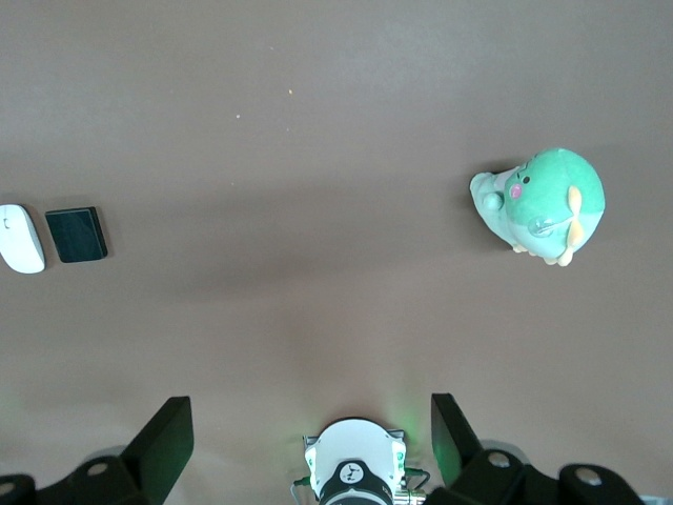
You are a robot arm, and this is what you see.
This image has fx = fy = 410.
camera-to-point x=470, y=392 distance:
28 in
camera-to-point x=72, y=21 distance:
21 in
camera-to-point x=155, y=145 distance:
23 in
